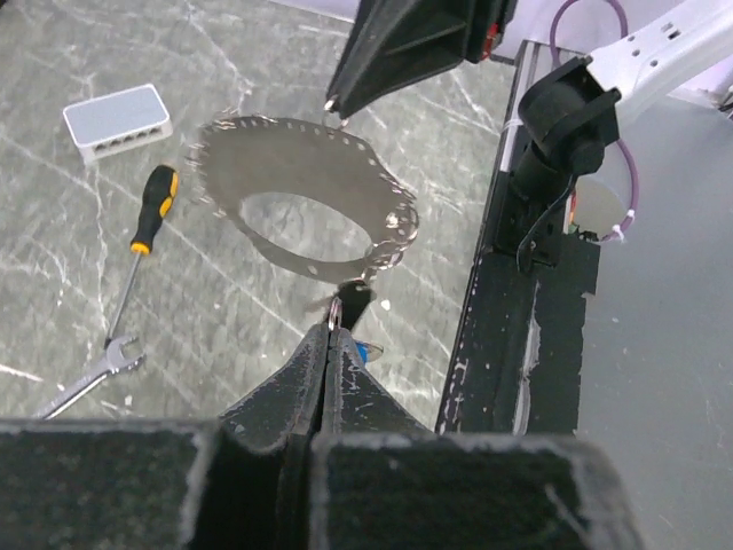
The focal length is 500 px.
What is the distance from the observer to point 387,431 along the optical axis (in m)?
0.075

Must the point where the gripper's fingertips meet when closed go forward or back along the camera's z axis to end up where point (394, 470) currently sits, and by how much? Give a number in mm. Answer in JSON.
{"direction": "back", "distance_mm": 117}

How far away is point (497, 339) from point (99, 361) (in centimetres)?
36.3

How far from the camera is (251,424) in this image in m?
0.077

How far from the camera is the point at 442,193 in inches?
22.20

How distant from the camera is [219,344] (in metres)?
0.444

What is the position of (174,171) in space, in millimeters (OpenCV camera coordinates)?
(-202, -109, 513)

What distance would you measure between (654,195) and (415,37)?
46.9cm

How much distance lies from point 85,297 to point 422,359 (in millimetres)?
320

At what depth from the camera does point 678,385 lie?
46.9 cm

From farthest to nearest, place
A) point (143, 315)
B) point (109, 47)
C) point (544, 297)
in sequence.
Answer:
point (109, 47), point (544, 297), point (143, 315)

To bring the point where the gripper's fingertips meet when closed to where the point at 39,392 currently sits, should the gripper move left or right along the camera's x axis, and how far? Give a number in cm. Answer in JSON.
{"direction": "left", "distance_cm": 26.6}

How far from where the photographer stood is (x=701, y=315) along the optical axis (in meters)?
0.512

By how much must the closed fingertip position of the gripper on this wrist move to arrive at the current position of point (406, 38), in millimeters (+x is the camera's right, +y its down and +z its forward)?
(30, -136, 97)

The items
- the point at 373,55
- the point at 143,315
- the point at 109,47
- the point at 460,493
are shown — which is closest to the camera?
the point at 460,493

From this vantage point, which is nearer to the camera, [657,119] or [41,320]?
[41,320]

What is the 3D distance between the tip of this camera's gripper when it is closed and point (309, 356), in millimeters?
33

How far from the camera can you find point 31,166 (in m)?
0.523

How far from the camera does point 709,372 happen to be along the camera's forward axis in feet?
1.573

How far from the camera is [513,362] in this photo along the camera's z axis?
46.3 cm

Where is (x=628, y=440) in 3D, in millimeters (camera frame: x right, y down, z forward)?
(229, 145, 436)

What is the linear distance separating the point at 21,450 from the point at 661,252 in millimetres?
623

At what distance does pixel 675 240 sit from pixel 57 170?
0.686 m

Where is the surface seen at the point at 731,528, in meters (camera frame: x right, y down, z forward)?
(0.299, 0.208, 0.408)

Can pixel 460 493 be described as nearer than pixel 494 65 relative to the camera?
Yes

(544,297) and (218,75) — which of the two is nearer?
(544,297)

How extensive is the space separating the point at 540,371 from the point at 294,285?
24.4cm
